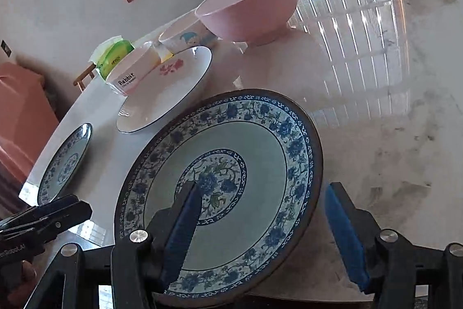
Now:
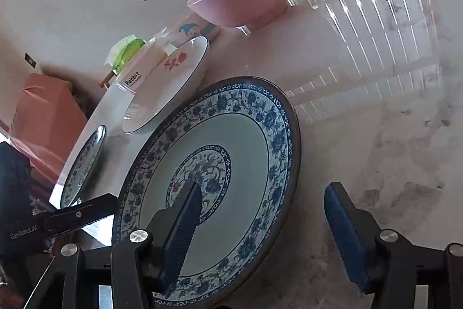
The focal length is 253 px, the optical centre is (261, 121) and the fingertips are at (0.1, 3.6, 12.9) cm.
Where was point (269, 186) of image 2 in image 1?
[290, 185]
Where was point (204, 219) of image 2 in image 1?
[222, 216]
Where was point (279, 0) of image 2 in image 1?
[283, 22]
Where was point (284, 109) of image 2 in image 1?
[301, 121]
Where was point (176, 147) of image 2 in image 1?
[181, 149]
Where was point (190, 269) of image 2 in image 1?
[212, 262]
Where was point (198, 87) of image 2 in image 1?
[202, 95]
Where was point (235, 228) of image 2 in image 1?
[258, 221]
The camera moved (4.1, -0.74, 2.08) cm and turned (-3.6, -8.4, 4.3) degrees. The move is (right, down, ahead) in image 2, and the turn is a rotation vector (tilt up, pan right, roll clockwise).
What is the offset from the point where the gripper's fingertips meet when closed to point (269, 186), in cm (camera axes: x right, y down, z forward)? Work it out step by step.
In image 1: (290, 185)
Lens distortion: small
Without the rotation = (290, 185) rotated by (3.6, 8.4, -4.3) degrees = (332, 166)
Disparity in x = 332 − 269 = 63 px
Pixels from centre = 332 − 261 = 71 px
Depth = (focal length × move right − pixels from centre × move ahead) ÷ disparity = (253 × 4.1 − 71 × 2.08) ÷ 63 = (1037.3 − 147.68) ÷ 63 = 889.62 ÷ 63 = 14.1 cm
Right of the camera = (x − centre x) × depth ÷ focal length = (269 − 261) × 14.1 ÷ 253 = 0.4 cm
Down from the camera = (y − centre y) × depth ÷ focal length = (186 − 121) × 14.1 ÷ 253 = 3.6 cm
Offset = (right, down, depth) − fingertips = (0.4, 3.6, 14.1) − (0.1, 3.6, 12.9) = (0.3, 0.0, 1.2) cm
Between the fingers? maybe
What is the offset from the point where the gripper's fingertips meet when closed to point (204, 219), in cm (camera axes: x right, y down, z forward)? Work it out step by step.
In image 1: (222, 216)
Lens distortion: small
Without the rotation = (222, 216) rotated by (3.6, 8.4, -4.3) degrees = (266, 199)
Disparity in x = 266 − 204 = 62 px
Pixels from centre = 266 − 261 = 5 px
Depth = (focal length × move right − pixels from centre × move ahead) ÷ disparity = (253 × 4.1 − 5 × 2.08) ÷ 62 = (1037.3 − 10.4) ÷ 62 = 1026.9 ÷ 62 = 16.6 cm
Right of the camera ≈ -4.0 cm
Down from the camera ≈ 6.9 cm
Offset = (right, down, depth) − fingertips = (-4.0, 6.9, 16.6) − (0.1, 3.6, 12.9) = (-4.1, 3.3, 3.7) cm
Between the fingers? no
